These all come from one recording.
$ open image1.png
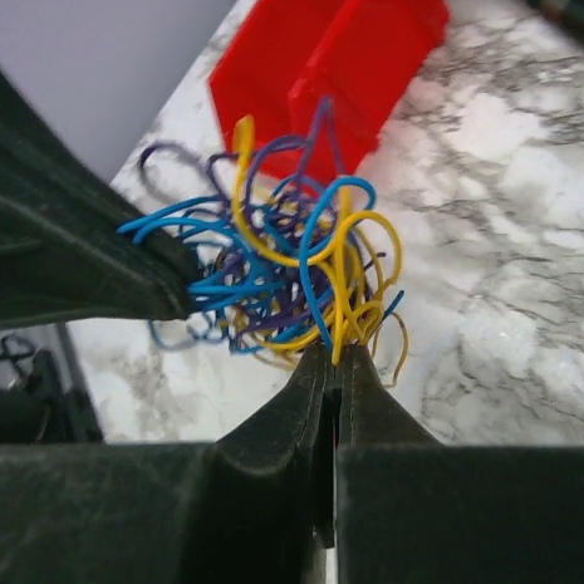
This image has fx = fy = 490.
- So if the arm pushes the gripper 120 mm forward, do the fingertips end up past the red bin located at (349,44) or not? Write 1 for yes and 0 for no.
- 0
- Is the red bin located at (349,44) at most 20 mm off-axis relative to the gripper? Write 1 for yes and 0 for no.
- 1
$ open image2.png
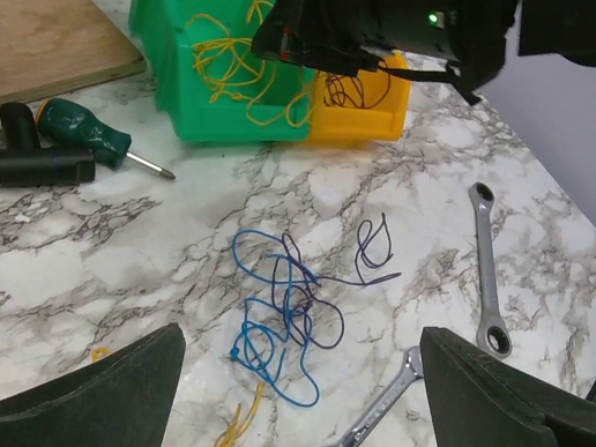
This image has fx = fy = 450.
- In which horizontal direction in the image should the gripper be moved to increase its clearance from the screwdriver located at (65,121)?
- right
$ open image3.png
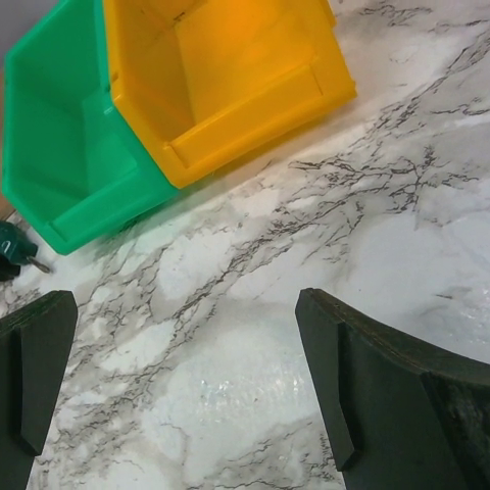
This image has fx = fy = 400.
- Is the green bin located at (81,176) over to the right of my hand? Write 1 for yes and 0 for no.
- 0
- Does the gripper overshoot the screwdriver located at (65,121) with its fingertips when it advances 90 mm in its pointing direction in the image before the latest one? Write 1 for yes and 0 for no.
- 0
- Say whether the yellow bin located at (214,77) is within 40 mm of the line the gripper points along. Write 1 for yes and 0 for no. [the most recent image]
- 1
